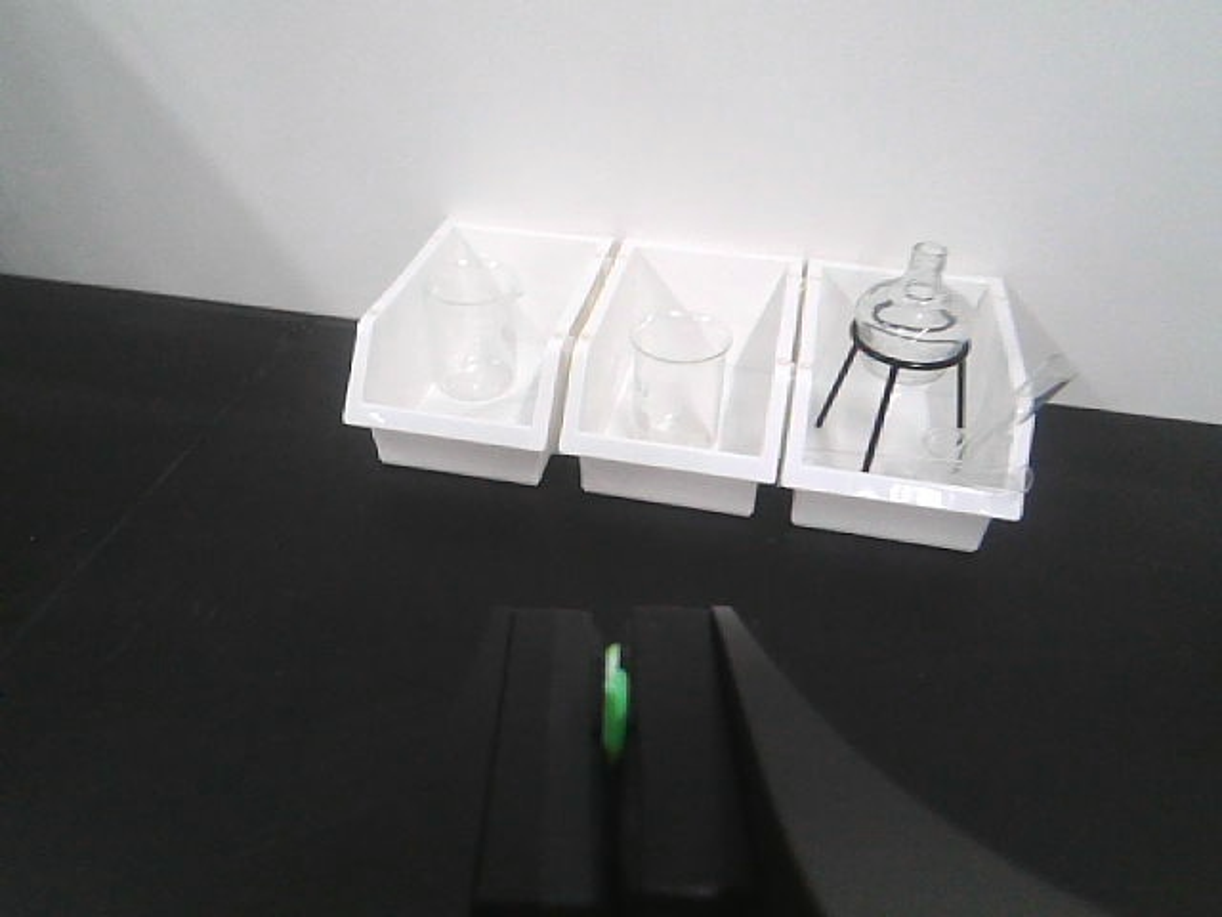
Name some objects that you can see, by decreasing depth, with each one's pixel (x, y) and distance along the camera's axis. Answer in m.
1. clear glass beaker: [470, 300]; 0.815 m
2. white plastic bin: [758, 297]; 0.812 m
3. white plastic bin: [392, 394]; 0.733 m
4. clear glass beaker: [678, 363]; 0.670 m
5. clear glass flask: [913, 318]; 0.639 m
6. white plastic bin: [907, 493]; 0.631 m

